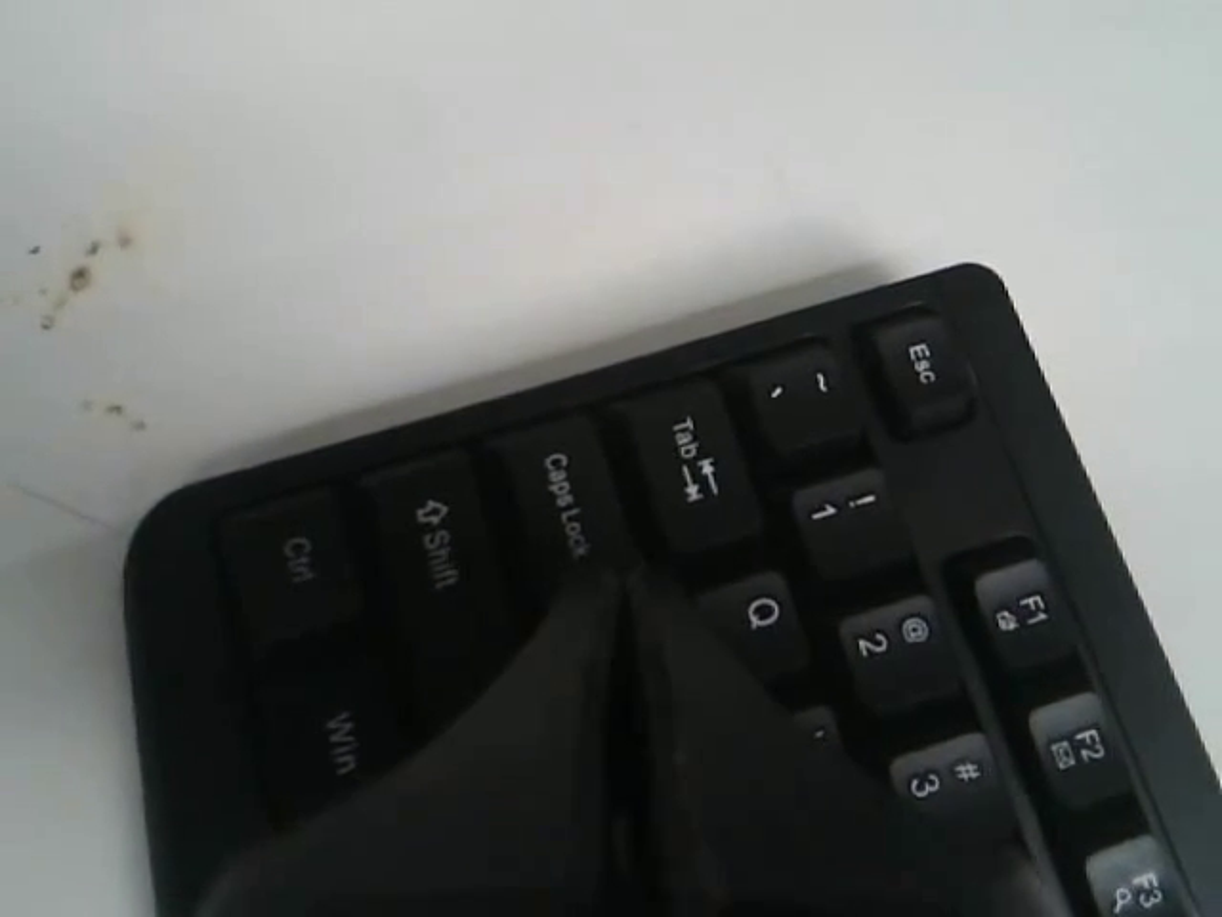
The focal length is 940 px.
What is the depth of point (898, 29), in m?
0.18
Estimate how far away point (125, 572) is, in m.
0.14
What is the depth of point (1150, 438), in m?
0.17
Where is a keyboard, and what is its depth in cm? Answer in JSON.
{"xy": [850, 472], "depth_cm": 13.8}
